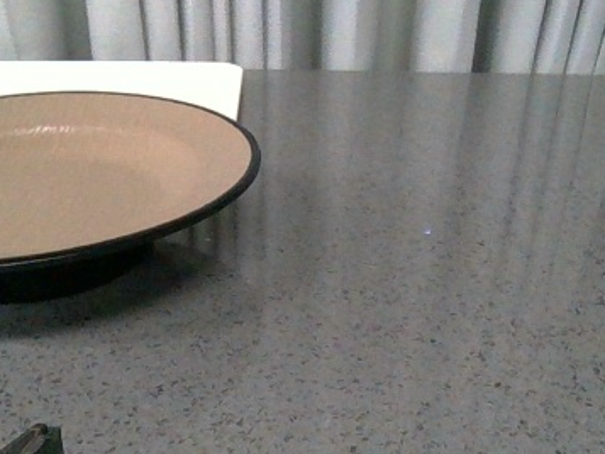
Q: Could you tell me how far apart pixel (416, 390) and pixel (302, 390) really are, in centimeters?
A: Approx. 4.2 centimeters
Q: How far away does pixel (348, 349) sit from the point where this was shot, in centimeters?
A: Approx. 26.8 centimeters
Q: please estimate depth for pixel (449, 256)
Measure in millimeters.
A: Approx. 348 millimeters
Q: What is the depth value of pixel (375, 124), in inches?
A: Approx. 22.0 inches
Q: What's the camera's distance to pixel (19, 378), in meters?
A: Approx. 0.241 meters
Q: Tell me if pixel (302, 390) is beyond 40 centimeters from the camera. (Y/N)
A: N
